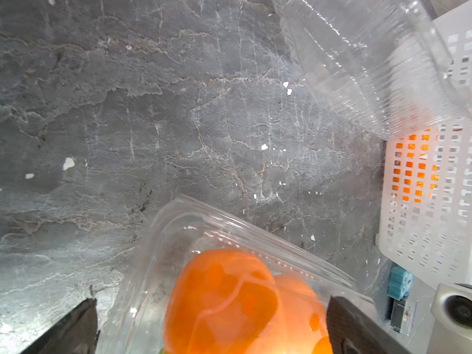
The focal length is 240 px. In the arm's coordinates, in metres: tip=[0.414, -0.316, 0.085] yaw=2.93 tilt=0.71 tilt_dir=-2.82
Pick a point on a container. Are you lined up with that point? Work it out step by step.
Container: pixel (158, 256)
Spot straight below the gripper: (151, 257)
Gap right in the picture: about 0.004 m
Gap up in the picture: about 0.000 m
Picture right, in the arm's axes = (cos(yaw), sin(yaw)) = (cos(2.93), sin(2.93)) = (-0.978, 0.210)
Picture up, in the arm's axes = (-sin(yaw), cos(yaw)) = (-0.210, -0.978)
Move = gap right * picture right + gap up * picture up = 0.004 * (-0.978, 0.210) + 0.000 * (-0.210, -0.978) = (-0.004, 0.001) m
Target = tip + move = (0.414, -0.316) + (-0.004, 0.001) = (0.410, -0.315) m
Distance to move = sqrt((-0.004)^2 + 0.001^2) = 0.004 m
Lined up (within 0.02 m)? 0.004 < 0.02, so yes
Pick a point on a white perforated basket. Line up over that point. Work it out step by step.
White perforated basket: pixel (450, 175)
Spot straight below the gripper: (151, 257)
Gap right in the picture: about 0.302 m
Gap up in the picture: about 0.035 m
Picture right, in the arm's axes = (cos(yaw), sin(yaw)) = (cos(2.93), sin(2.93)) = (-0.978, 0.210)
Picture up, in the arm's axes = (-sin(yaw), cos(yaw)) = (-0.210, -0.978)
Move = gap right * picture right + gap up * picture up = 0.302 * (-0.978, 0.210) + 0.035 * (-0.210, -0.978) = (-0.303, 0.029) m
Target = tip + move = (0.414, -0.316) + (-0.303, 0.029) = (0.111, -0.287) m
Distance to move = sqrt((-0.303)^2 + 0.029^2) = 0.304 m
Lined up before the move (within 0.02 m)? 0.304 >= 0.02, so no
